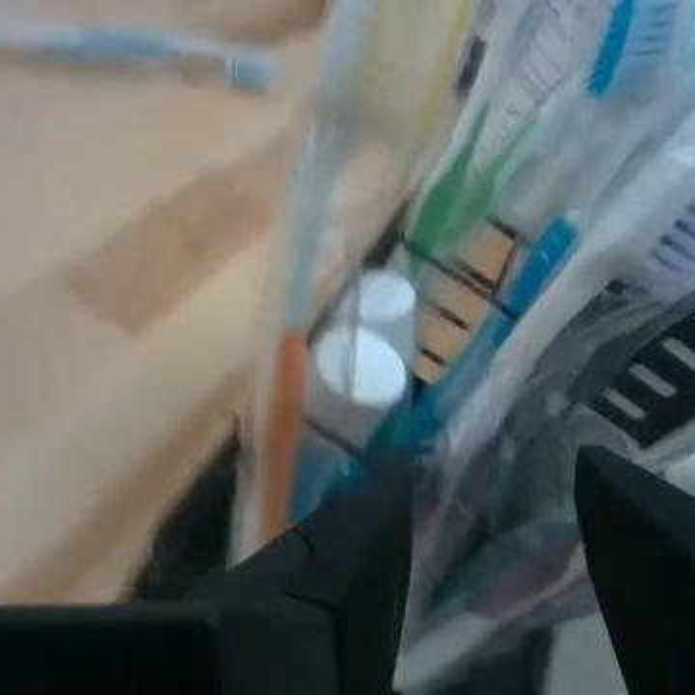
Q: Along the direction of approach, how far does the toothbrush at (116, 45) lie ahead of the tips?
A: roughly 26.6 centimeters
